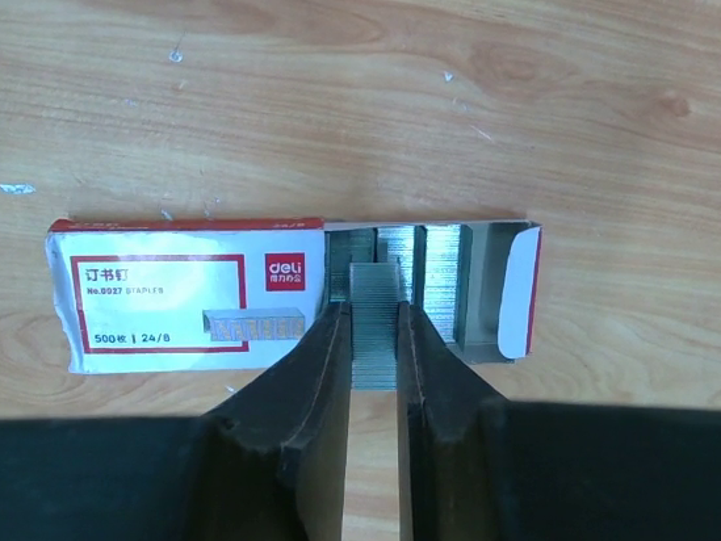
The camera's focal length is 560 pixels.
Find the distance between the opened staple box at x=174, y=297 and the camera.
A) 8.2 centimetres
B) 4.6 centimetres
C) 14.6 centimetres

C

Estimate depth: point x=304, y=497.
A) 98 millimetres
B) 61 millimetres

B

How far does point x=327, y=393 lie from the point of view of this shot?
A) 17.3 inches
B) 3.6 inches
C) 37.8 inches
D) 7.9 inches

B

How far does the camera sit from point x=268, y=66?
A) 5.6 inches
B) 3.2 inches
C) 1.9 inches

A

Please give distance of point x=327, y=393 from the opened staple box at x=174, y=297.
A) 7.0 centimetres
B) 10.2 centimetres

A

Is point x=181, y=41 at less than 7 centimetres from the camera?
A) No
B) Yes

A

